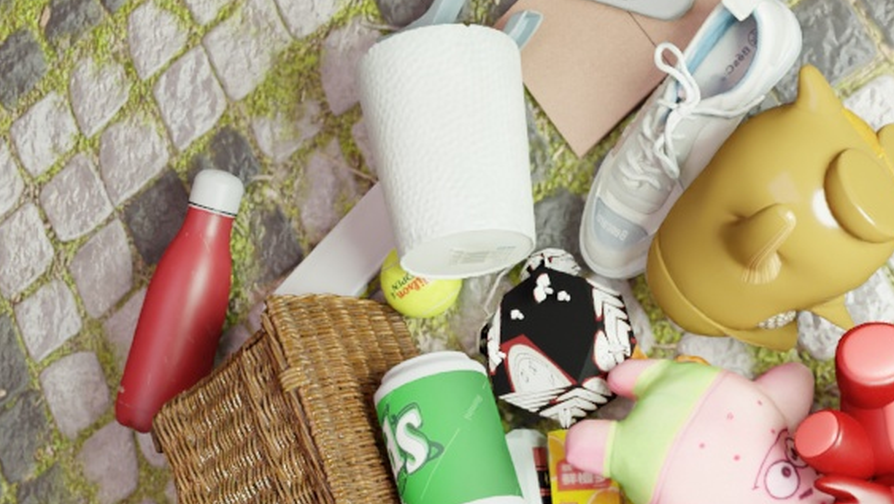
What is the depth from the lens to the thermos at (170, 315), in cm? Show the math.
Edge pixels: (223, 169), (147, 432)
Physical span across the line of sight ≈ 24.2 cm
Span in the image = sqrt((223 - 147)^2 + (432 - 169)^2) = 274 px
Focal length ≈ 1460 px
Depth = focal length * physical span / span in the image = 1460 * 24.2 / 274 = 128.9 cm
